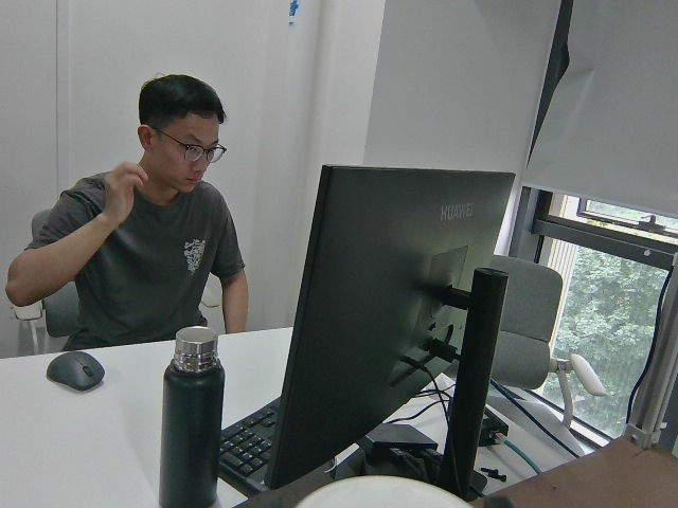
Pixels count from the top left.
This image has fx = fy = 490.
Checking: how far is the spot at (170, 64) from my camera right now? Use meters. about 2.027 m
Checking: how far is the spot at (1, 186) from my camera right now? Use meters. about 1.827 m
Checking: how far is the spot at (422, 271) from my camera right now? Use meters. about 0.566 m
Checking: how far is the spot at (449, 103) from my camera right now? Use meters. about 1.954 m
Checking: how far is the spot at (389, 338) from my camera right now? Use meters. about 0.552 m
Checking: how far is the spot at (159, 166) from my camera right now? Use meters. about 1.093 m
